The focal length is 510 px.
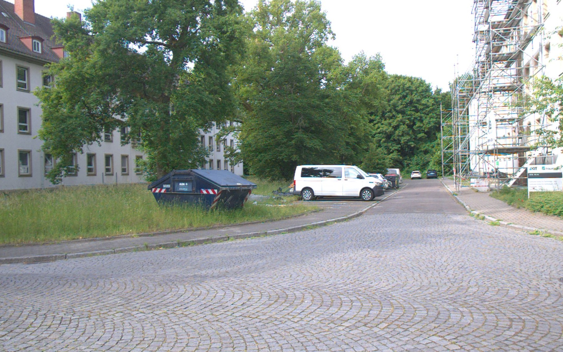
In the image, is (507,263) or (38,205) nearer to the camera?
(507,263)

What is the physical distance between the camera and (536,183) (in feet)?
65.4

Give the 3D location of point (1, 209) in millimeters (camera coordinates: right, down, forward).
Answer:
(-7821, 885, 14276)

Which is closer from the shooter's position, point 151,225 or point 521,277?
point 521,277

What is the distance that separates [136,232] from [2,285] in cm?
627

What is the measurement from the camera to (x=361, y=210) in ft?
67.8

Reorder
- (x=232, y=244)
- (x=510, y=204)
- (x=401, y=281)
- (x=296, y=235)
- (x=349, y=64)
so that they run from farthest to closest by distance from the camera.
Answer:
1. (x=349, y=64)
2. (x=510, y=204)
3. (x=296, y=235)
4. (x=232, y=244)
5. (x=401, y=281)

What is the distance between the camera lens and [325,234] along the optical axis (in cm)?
1264

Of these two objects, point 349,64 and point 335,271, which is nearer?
point 335,271

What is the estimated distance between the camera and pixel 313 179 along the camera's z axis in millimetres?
28917

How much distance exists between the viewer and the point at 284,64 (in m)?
44.8

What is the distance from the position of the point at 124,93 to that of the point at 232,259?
2618 centimetres

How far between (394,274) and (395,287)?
0.97 metres

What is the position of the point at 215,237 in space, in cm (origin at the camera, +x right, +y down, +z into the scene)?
(-170, 151, 1313)

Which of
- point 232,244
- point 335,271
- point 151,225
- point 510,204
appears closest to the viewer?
point 335,271

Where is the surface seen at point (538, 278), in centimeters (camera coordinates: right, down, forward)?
(349, 133, 681)

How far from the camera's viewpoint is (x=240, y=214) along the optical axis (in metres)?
16.5

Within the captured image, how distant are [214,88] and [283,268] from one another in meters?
25.3

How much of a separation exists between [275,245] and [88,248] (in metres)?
4.63

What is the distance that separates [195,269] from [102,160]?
161ft

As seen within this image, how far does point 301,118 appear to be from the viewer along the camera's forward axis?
44.5m

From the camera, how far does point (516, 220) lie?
48.7 feet

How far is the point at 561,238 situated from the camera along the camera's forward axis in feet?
38.3
